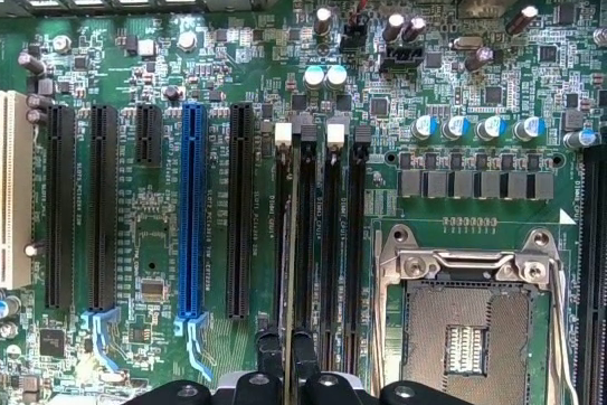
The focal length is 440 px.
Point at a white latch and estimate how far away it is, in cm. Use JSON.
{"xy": [284, 133], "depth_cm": 17.1}
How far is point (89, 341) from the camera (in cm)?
20.0
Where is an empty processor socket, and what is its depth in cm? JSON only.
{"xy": [472, 330], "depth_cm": 18.1}
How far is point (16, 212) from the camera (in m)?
0.191
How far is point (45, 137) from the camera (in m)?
0.200
